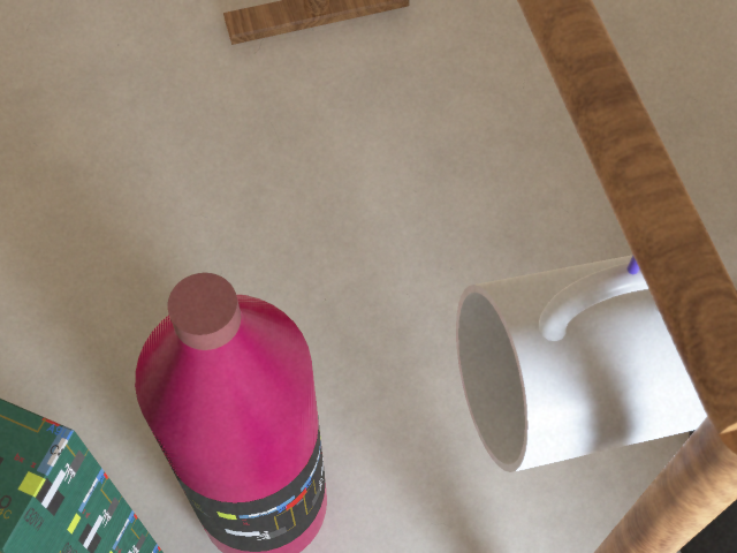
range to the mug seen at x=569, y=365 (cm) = 38.3
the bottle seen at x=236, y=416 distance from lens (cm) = 49.3
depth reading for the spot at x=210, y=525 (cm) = 64.9
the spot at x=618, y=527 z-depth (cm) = 41.3
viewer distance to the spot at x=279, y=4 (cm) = 92.3
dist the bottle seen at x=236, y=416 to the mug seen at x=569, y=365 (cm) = 17.6
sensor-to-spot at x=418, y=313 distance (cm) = 79.9
